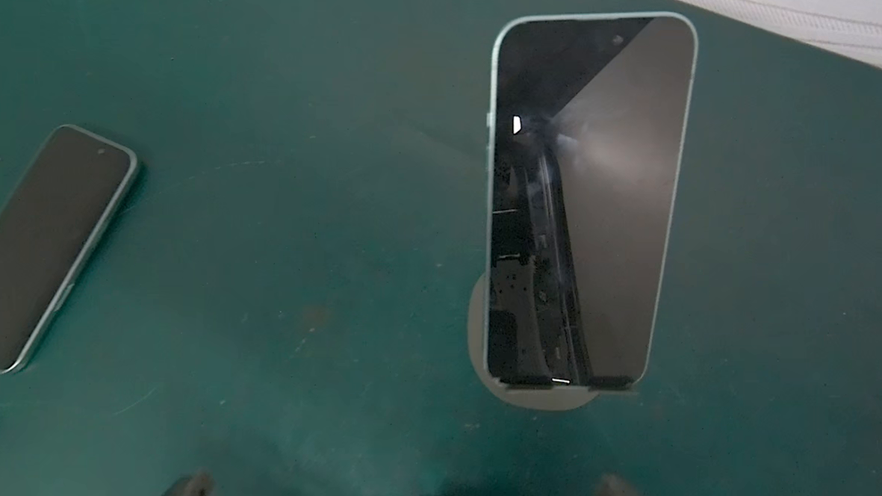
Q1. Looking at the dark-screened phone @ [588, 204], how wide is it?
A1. 2.8 in.

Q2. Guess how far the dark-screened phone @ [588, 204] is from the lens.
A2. 7.7 in.

